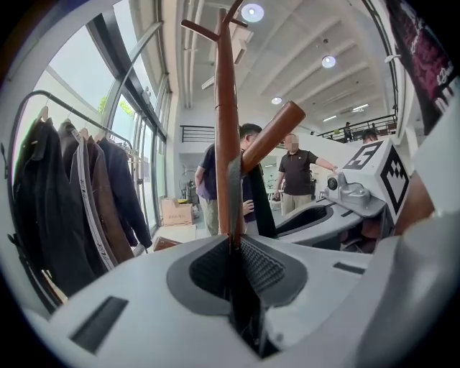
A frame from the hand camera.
required jaw opening for the peg at (277, 132) (centimetres) = 1.6
sensor-to-peg at (277, 132) distance (centimetres) = 7.4
distance camera to the thin strap at (261, 209) (centimetres) = 11.4
